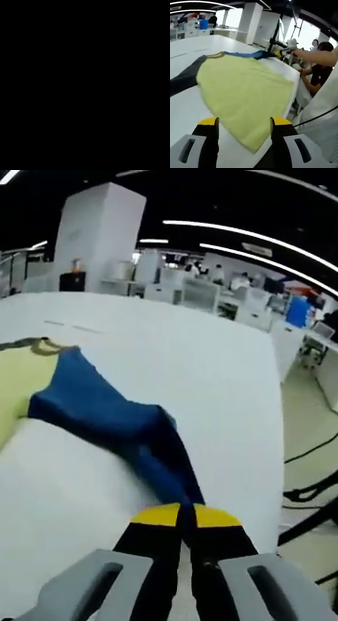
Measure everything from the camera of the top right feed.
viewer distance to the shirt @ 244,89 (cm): 25.0
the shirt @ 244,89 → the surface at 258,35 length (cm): 493.9
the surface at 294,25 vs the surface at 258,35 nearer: surface at 294,25
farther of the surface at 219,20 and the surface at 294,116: surface at 219,20
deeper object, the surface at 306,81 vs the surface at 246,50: surface at 306,81
